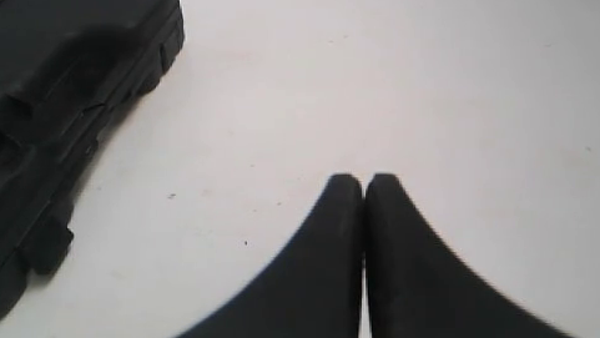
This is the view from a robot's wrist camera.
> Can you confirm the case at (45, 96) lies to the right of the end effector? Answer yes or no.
no
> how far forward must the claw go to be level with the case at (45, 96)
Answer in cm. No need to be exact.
25
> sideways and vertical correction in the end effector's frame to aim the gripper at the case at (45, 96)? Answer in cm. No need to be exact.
left 19, down 7
